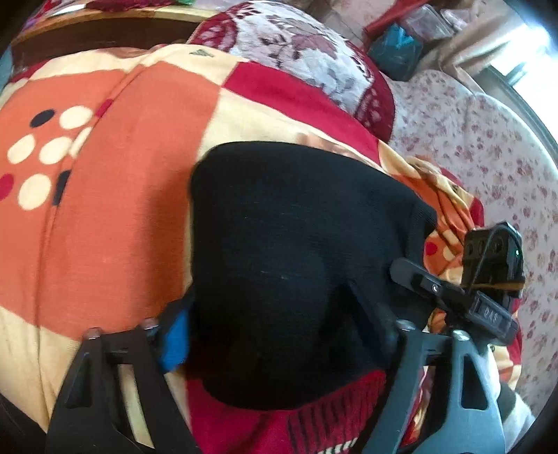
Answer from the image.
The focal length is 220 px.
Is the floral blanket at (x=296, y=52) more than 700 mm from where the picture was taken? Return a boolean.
False
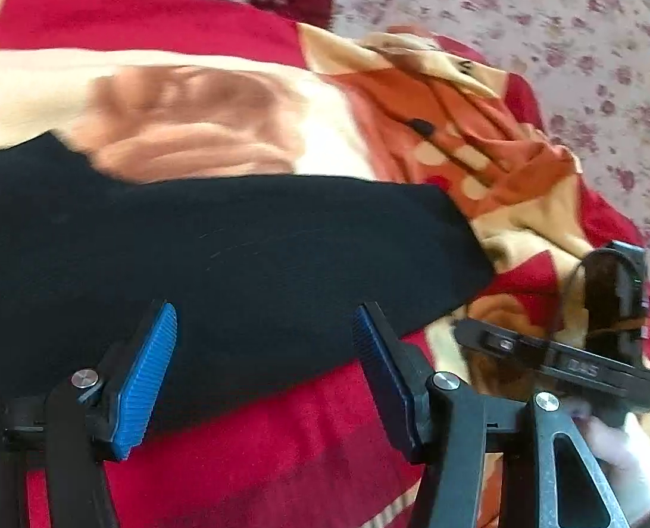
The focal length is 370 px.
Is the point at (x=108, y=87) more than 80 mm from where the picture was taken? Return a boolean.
True
